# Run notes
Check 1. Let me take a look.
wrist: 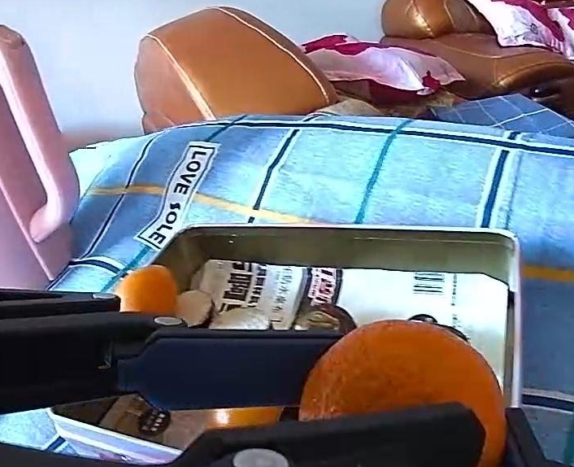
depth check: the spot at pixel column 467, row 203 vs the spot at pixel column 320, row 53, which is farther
the spot at pixel column 320, row 53
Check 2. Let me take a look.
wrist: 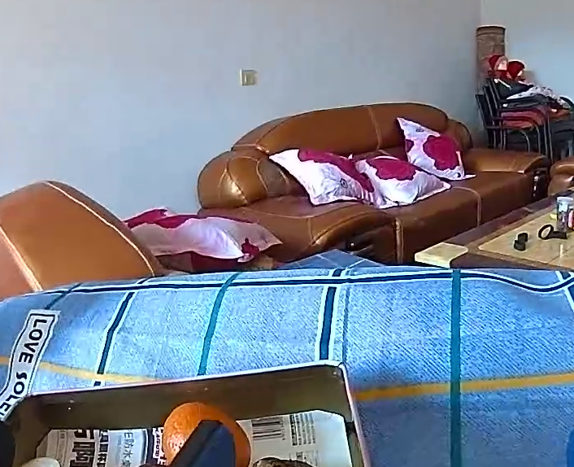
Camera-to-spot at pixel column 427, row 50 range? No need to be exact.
3559 millimetres
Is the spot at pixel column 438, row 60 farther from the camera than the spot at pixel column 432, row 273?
yep
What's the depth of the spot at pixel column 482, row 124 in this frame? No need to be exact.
3867 millimetres
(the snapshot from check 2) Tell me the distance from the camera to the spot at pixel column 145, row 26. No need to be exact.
2292 millimetres
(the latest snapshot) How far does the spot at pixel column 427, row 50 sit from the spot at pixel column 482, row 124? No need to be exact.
808 millimetres
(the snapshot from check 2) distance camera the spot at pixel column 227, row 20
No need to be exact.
2563 millimetres
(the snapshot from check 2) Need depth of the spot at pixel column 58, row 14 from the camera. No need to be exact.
2009 millimetres
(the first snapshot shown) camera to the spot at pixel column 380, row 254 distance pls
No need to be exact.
271 millimetres
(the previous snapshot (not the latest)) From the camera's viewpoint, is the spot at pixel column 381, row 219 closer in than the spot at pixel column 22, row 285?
yep
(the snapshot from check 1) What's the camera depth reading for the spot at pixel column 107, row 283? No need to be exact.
352 millimetres
